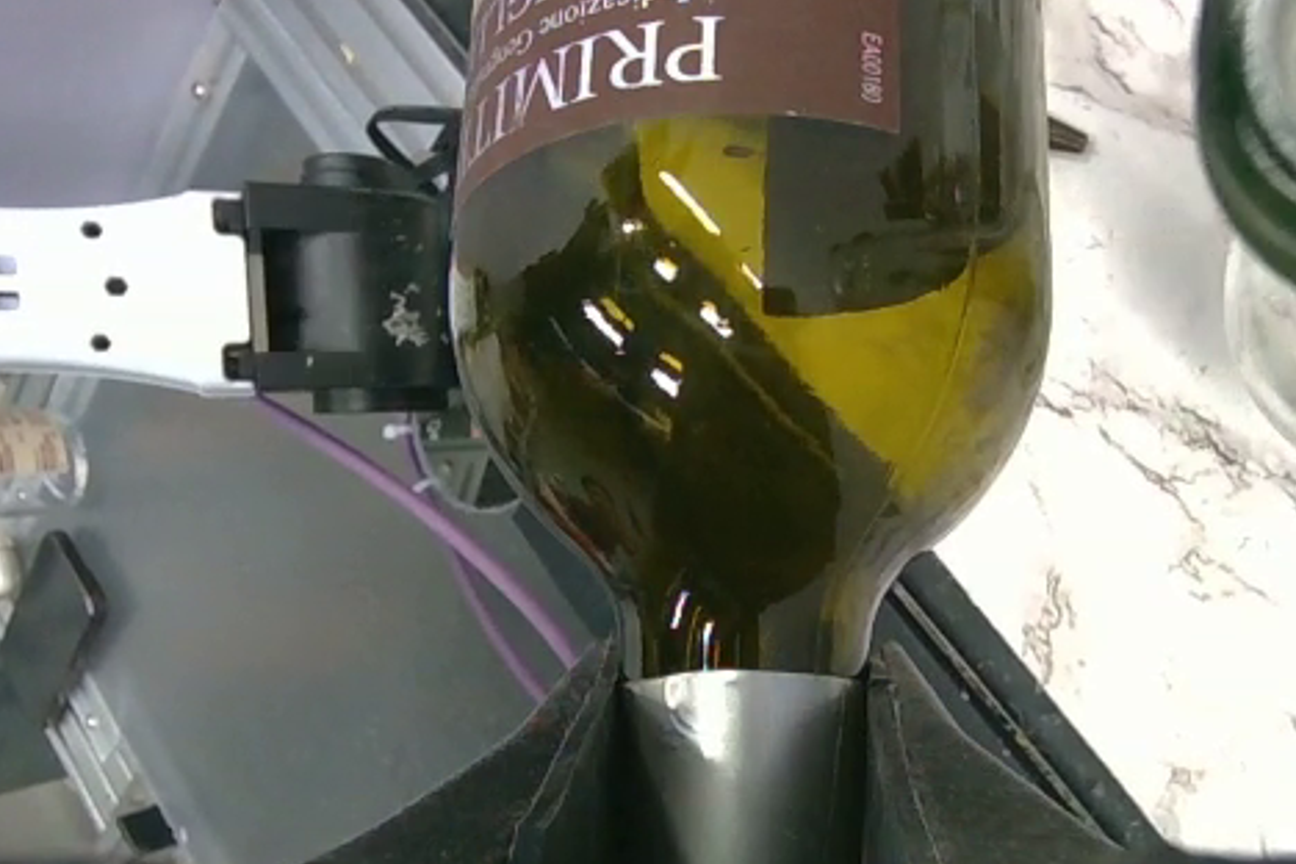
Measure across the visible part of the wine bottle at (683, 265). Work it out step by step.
True span ≈ 6.7 cm
Opposite edges: (455, 265), (1048, 265)
Span in the image = 1048 - 455 = 593 px
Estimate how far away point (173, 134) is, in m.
0.621
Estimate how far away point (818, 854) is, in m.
0.113
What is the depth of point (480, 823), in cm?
8.6
